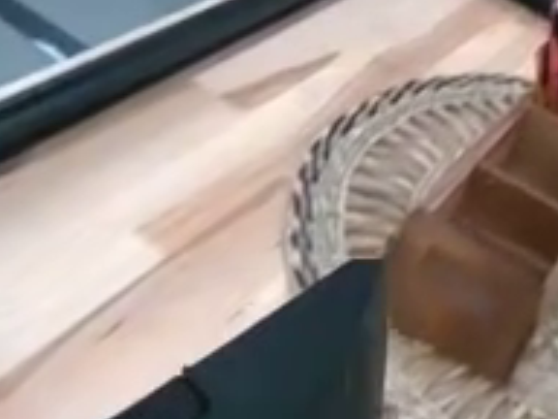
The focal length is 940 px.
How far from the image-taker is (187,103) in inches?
22.02

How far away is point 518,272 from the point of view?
419mm

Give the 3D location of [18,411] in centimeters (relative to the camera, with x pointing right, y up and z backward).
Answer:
(-9.7, -7.7, -39.6)

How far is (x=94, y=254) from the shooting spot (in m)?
0.463

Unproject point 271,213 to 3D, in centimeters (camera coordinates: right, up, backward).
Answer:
(-0.1, -0.2, -50.6)

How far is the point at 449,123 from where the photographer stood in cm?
58.9

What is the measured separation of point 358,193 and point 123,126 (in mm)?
131

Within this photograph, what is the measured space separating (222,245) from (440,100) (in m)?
0.199

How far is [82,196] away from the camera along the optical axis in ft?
1.606

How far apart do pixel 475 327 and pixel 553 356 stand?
2.17 inches

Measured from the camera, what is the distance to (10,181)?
0.487 metres

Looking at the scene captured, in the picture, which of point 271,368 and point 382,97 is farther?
point 382,97

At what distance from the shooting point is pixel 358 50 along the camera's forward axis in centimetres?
64.1

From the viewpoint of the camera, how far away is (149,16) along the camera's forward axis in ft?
7.051

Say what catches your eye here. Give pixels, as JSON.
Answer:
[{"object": "wooden tray", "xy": [512, 225]}]

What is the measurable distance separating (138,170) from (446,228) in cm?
17.2
